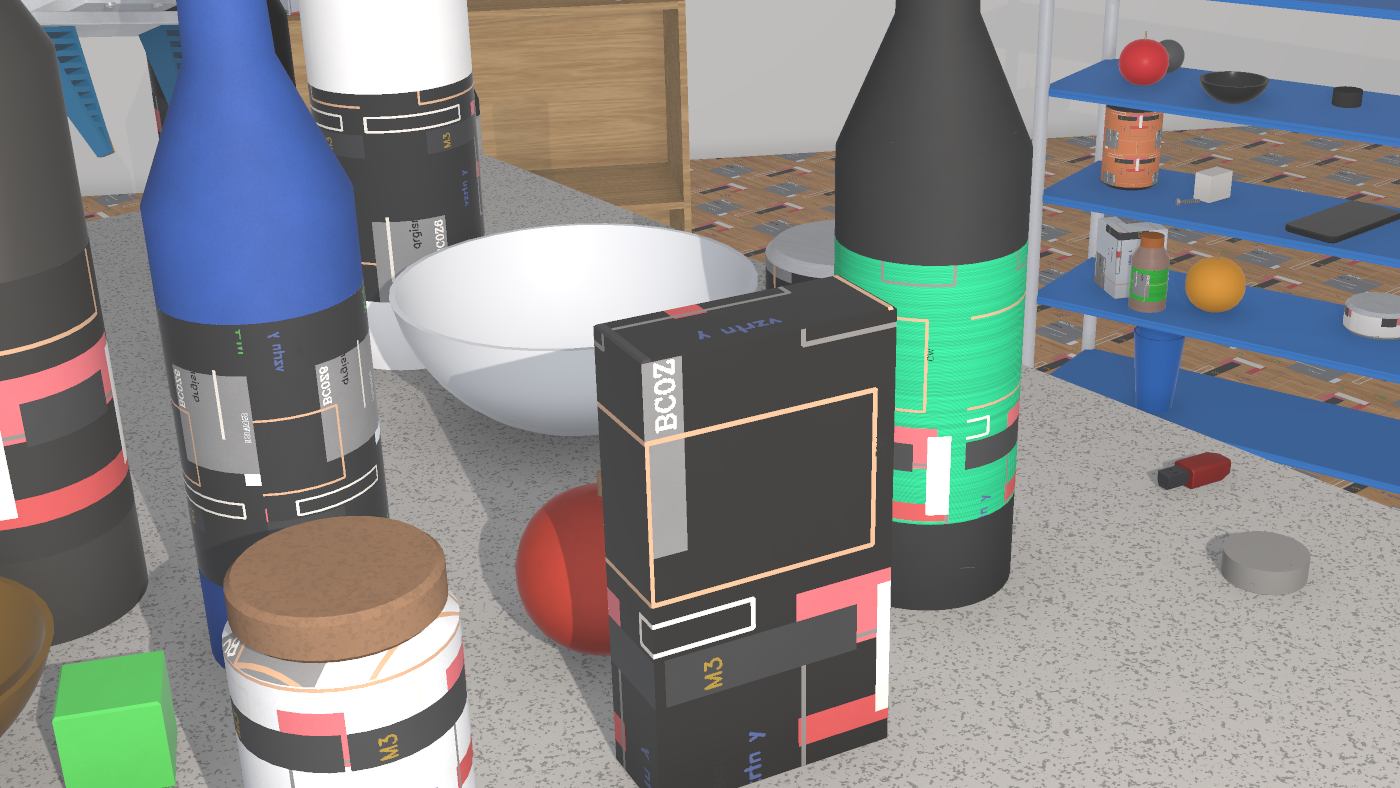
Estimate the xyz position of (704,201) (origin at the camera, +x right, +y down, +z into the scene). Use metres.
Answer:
(0.010, -0.412, 3.715)

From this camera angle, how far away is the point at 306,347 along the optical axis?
2.051ft

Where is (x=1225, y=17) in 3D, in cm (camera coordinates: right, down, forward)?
(122.4, -87.7, 403.8)

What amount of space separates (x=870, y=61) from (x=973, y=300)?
133.94 inches

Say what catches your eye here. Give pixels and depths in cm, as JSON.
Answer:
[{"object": "cube", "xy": [116, 723], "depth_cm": 59.9}, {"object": "box", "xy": [748, 530], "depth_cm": 56.8}]

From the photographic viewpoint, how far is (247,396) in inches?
24.61

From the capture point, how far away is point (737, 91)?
12.988ft

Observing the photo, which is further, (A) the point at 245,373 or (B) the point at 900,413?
(B) the point at 900,413

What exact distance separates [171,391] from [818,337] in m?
0.252

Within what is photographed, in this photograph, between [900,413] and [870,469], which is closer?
[870,469]

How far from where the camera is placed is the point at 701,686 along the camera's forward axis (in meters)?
0.582

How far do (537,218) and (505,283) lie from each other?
24.9 centimetres

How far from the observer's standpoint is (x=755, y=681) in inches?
23.31

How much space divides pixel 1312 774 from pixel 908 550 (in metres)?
0.176

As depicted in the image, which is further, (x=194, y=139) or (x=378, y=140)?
(x=378, y=140)

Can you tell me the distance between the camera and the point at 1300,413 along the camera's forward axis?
7.546 feet

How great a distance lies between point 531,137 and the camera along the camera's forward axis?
2.823 meters

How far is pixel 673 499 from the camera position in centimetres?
54.9
